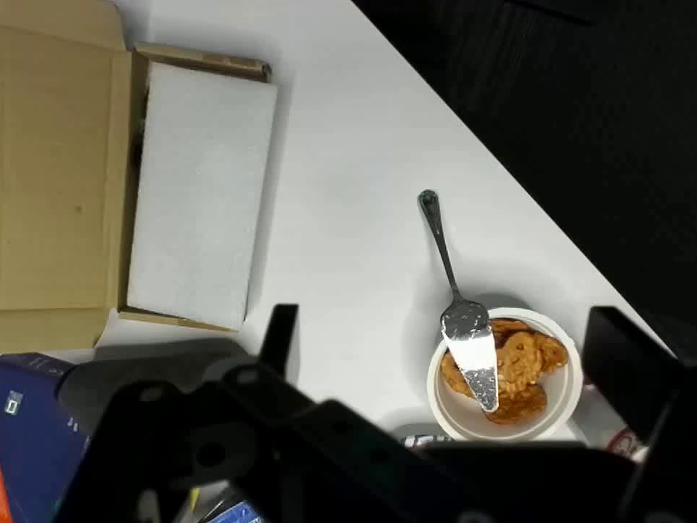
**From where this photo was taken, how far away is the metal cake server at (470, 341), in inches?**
20.7

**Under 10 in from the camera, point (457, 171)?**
no

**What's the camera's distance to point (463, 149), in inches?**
21.6

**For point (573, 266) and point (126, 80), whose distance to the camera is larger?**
point (573, 266)

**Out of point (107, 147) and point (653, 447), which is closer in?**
point (653, 447)

